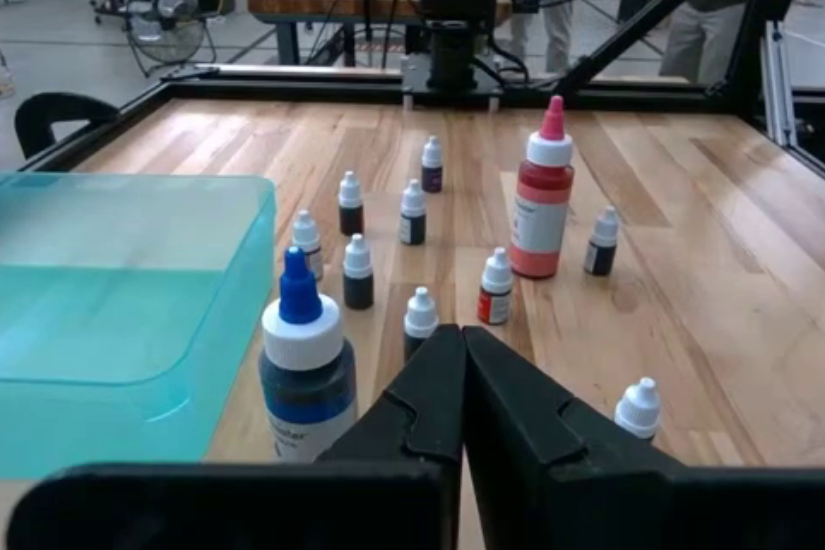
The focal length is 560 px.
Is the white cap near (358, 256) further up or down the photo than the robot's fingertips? Up
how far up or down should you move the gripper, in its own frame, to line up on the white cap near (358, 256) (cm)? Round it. Down 6 centimetres
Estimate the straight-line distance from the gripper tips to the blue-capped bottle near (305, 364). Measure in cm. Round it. 9 centimetres
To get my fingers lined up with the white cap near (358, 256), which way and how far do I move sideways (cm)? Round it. Left 5 centimetres
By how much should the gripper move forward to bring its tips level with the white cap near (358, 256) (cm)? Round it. 22 centimetres
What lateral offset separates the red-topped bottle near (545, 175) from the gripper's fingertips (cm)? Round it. Right 7 centimetres
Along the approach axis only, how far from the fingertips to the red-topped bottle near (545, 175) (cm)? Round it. 25 centimetres
